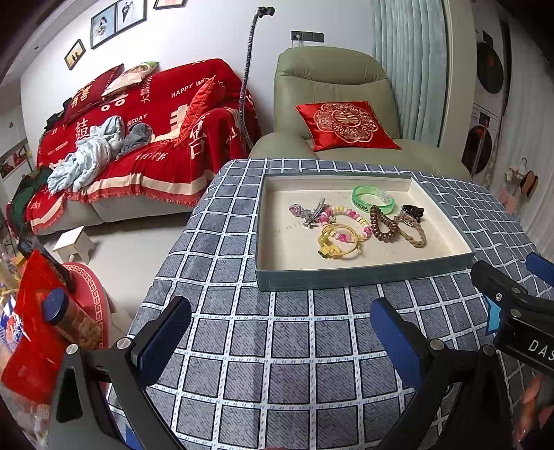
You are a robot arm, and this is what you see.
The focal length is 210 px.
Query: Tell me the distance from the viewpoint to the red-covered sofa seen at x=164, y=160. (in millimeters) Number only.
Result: 858
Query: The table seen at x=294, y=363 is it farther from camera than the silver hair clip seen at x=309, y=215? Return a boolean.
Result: False
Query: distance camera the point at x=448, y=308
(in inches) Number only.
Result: 7.1
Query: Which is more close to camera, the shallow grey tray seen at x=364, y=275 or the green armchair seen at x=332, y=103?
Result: shallow grey tray
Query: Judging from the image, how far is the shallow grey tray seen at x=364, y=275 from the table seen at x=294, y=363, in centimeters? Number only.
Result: 10.9
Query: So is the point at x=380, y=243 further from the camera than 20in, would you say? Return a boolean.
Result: False
